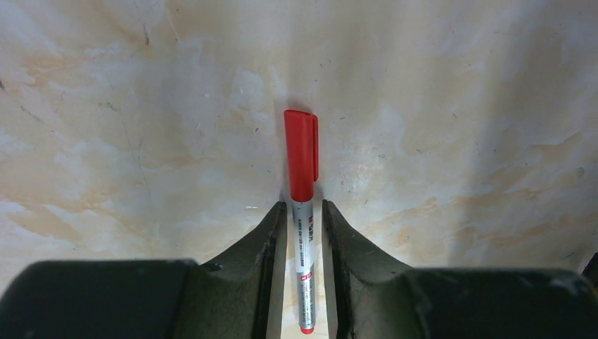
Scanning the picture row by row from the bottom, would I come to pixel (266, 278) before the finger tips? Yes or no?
Yes.
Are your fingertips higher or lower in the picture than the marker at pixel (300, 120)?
The fingertips are lower in the picture.
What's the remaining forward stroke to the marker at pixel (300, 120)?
Something like 0.6 in.
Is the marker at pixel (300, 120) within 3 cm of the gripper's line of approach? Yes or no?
no
